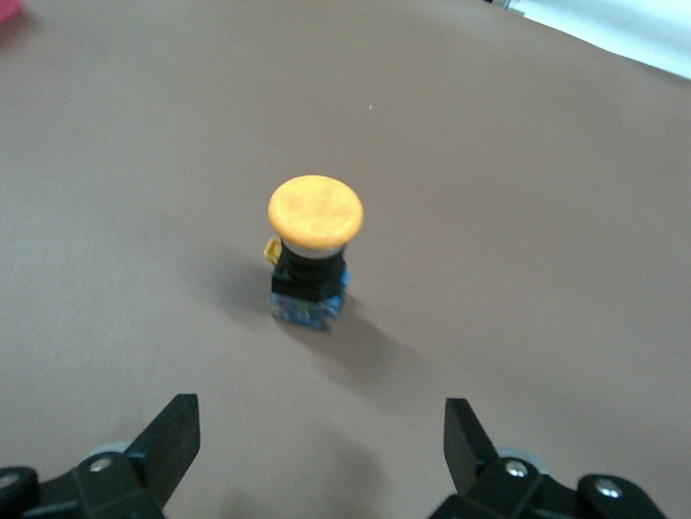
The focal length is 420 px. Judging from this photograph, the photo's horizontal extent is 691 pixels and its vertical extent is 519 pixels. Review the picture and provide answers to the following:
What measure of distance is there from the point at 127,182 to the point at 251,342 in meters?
0.138

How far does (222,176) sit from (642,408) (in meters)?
0.278

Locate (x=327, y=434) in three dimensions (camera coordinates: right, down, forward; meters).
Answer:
(-0.010, 0.077, 0.190)

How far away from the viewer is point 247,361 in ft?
0.669

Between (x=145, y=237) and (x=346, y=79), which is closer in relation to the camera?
(x=145, y=237)

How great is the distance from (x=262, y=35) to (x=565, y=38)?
1.150 feet

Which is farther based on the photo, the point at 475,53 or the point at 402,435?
the point at 475,53

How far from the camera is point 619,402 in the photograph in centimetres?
21.8

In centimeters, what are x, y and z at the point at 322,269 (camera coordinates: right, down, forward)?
(-1.2, 0.3, 19.1)

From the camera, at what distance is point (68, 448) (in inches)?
6.76

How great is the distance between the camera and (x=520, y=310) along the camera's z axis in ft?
0.802

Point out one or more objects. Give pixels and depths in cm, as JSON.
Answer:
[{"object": "button", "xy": [313, 233], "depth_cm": 17.1}]

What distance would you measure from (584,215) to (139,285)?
0.975 ft

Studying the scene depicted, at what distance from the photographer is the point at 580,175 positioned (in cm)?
33.0

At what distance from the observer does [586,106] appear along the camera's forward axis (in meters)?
0.397

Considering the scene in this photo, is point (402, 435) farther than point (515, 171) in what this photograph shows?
No

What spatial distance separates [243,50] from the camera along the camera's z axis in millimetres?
373

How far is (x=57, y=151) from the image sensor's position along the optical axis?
0.269m
